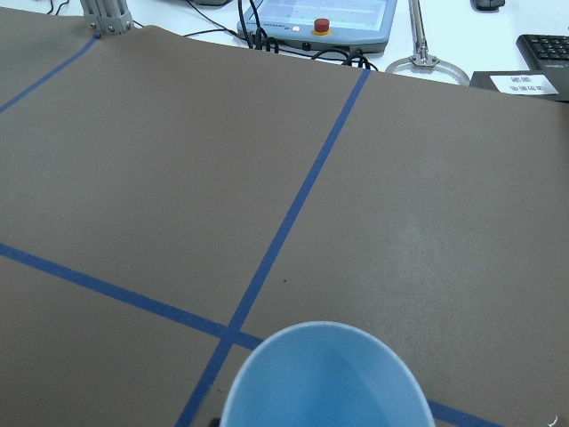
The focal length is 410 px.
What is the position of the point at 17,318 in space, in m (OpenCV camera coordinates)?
(-0.205, 0.082, 0.314)

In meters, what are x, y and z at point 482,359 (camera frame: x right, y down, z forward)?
(0.137, 0.102, 0.283)

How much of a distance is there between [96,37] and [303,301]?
0.540 metres

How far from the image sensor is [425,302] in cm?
31.4

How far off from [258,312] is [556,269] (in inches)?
9.53

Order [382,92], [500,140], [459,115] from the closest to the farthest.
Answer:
[500,140] → [459,115] → [382,92]

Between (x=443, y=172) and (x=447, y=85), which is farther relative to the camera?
(x=447, y=85)

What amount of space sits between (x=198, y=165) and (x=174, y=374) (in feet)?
0.711

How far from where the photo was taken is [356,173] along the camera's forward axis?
0.412m

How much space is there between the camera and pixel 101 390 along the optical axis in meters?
0.276

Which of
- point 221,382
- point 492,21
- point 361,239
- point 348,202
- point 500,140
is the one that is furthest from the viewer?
point 492,21

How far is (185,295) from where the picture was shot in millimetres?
323

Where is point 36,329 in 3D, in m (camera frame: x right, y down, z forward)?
(-0.187, 0.089, 0.308)

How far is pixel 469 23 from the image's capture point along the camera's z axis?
2.744ft

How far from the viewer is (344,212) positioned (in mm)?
377

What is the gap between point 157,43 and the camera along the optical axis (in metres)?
0.605

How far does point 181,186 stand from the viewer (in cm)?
40.6

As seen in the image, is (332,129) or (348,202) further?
(332,129)

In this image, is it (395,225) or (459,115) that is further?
(459,115)

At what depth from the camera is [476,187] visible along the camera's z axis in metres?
0.394

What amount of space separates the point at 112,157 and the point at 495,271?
1.263 ft

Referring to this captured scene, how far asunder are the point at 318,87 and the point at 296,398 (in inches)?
16.50

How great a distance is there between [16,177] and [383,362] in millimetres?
419
